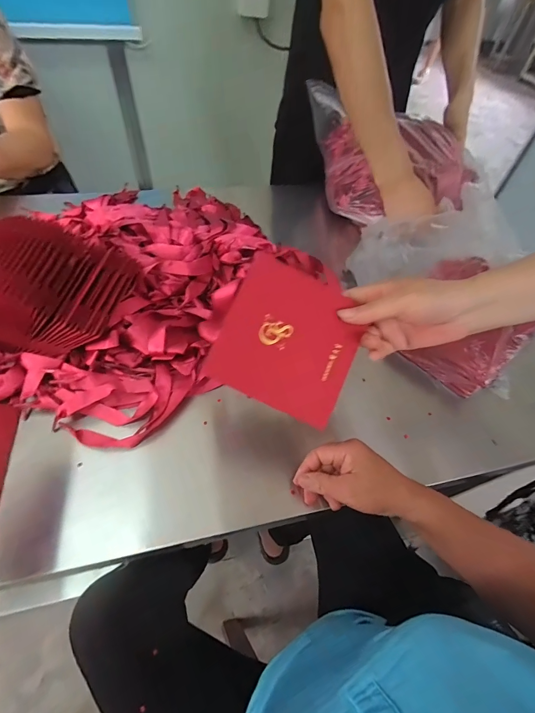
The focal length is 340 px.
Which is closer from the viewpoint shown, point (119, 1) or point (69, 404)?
point (69, 404)

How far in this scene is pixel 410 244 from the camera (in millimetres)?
564

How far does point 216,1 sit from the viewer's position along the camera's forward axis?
1.046m

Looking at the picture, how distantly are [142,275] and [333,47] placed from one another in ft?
1.513

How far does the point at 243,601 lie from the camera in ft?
3.418

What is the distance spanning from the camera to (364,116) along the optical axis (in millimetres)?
520

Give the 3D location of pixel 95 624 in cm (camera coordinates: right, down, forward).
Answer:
(-23.7, 36.9, 46.1)

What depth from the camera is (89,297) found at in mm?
414

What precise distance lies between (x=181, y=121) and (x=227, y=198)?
1.017ft

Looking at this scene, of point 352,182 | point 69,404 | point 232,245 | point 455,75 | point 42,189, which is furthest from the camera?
point 42,189

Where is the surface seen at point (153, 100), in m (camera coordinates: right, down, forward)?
(-0.415, -0.933, 1.221)

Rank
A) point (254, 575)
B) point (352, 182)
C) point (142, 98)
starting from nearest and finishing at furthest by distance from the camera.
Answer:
point (352, 182), point (254, 575), point (142, 98)

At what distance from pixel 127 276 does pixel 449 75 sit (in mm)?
847

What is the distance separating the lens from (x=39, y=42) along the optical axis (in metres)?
0.997

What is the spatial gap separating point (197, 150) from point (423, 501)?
4.605 feet

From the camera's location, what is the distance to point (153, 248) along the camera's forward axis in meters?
0.496

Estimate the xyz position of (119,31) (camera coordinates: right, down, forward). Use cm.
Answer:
(-44.4, -97.3, 100.3)

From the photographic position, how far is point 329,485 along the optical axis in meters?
0.354

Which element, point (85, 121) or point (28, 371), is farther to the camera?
point (85, 121)

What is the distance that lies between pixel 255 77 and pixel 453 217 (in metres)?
0.955

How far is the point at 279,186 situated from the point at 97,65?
0.736m

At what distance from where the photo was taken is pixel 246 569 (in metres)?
1.082

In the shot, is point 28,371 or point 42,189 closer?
point 28,371
